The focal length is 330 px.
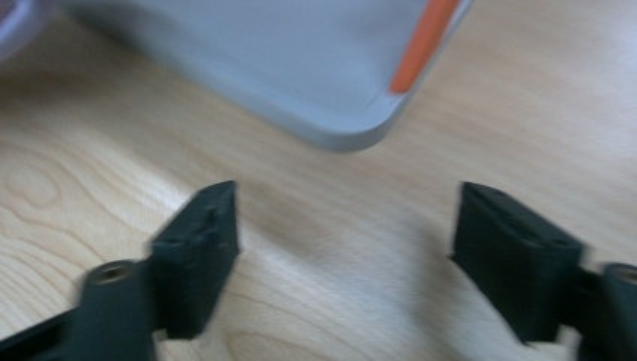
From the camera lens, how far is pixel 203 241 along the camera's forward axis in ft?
0.22

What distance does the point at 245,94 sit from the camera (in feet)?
0.43

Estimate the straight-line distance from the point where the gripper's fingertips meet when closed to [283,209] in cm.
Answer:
2.2

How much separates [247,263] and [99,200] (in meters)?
0.06

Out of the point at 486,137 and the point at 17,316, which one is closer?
the point at 17,316

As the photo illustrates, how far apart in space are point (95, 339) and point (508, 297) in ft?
0.25

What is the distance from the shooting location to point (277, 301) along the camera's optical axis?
10.1cm

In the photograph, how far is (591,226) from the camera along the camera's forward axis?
114mm

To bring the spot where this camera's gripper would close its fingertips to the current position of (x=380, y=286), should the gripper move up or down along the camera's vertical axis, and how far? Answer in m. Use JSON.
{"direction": "down", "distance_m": 0.027}

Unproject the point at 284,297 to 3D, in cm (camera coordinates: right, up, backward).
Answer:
(-1.0, -3.7, -10.2)

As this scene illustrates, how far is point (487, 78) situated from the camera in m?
0.15

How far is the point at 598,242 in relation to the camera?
0.364 feet

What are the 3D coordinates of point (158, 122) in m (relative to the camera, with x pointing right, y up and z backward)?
(-0.066, 0.024, -0.134)

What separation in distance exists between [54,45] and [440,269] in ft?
0.65

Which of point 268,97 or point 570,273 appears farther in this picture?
point 268,97

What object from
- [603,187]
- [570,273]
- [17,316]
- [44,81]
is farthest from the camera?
[44,81]

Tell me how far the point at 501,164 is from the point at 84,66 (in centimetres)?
18.6

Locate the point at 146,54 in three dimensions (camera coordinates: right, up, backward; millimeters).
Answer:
(-80, 58, -152)

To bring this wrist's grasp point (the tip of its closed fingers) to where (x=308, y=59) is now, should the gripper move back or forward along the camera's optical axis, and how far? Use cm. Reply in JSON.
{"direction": "forward", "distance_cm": 2.9}

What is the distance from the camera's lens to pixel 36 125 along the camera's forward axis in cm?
13.3

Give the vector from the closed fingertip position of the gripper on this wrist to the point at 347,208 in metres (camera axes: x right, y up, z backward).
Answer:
(0.002, -0.003, -0.004)

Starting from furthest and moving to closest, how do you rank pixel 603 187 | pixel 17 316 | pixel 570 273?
1. pixel 603 187
2. pixel 17 316
3. pixel 570 273

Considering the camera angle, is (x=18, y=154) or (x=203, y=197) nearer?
(x=203, y=197)

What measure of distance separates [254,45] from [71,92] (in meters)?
0.08

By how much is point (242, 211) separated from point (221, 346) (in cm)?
4.3

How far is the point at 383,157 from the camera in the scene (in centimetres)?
12.7

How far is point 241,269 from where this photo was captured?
0.11 meters
